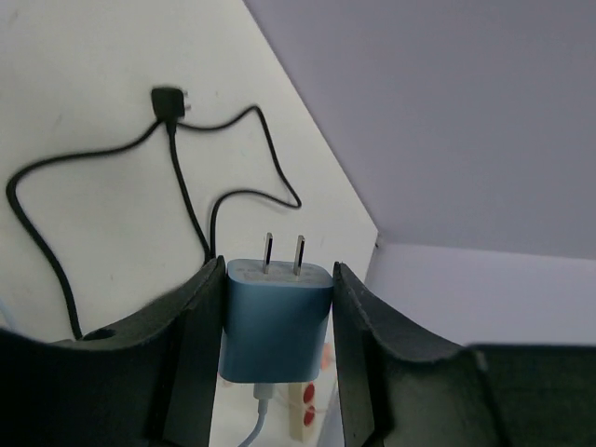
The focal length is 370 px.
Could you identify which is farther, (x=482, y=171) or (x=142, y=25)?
(x=482, y=171)

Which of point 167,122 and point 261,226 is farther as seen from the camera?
point 261,226

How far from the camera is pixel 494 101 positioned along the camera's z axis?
52.1cm

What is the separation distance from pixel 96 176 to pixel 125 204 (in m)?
0.041

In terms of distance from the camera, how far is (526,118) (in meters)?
0.526

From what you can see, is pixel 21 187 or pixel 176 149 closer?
pixel 21 187

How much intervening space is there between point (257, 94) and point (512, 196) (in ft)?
1.663

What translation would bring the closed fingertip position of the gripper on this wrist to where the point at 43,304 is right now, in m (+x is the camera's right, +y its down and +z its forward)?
(-0.227, 0.054, 0.182)

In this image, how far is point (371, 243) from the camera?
948mm

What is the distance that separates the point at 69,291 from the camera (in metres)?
0.345

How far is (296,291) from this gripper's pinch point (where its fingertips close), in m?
0.021

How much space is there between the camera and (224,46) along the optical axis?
1.622 feet

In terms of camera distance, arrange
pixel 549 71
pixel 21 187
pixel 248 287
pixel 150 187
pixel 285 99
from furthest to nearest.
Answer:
1. pixel 285 99
2. pixel 549 71
3. pixel 150 187
4. pixel 21 187
5. pixel 248 287

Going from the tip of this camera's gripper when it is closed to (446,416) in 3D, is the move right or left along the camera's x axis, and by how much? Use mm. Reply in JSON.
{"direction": "right", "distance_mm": 25}

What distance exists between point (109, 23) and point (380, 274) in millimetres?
834

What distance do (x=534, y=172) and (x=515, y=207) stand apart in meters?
0.111

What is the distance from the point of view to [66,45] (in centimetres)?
33.5

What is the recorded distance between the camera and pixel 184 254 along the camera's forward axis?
46.1cm

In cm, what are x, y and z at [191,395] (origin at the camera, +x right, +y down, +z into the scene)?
(-2.6, 4.2, 8.9)

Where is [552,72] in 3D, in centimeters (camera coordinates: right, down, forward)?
(32.3, -19.4, 45.5)

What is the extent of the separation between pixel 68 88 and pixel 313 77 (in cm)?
37.6

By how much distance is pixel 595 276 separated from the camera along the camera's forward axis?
75.7 cm

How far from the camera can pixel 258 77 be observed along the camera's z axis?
0.553 m

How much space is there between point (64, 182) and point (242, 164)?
246 mm

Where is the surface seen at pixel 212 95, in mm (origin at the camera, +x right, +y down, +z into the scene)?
(-112, -173, 483)

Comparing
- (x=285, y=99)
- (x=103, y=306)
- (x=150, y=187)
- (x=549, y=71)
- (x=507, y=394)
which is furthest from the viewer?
(x=285, y=99)

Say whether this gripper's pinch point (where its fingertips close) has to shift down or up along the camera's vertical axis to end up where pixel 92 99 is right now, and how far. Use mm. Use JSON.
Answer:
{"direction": "up", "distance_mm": 143}
